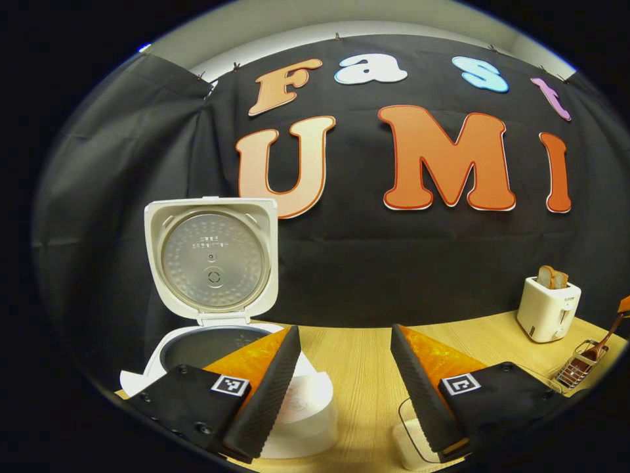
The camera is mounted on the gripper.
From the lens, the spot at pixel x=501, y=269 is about 15.4 inches away.
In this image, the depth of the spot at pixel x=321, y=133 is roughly 19.9 inches.
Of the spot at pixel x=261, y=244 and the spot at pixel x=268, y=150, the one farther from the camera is the spot at pixel x=268, y=150.
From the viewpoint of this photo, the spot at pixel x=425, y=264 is 18.6 inches away.
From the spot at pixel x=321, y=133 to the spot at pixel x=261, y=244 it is 14.7 inches.
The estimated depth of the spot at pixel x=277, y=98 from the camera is 22.7 inches.
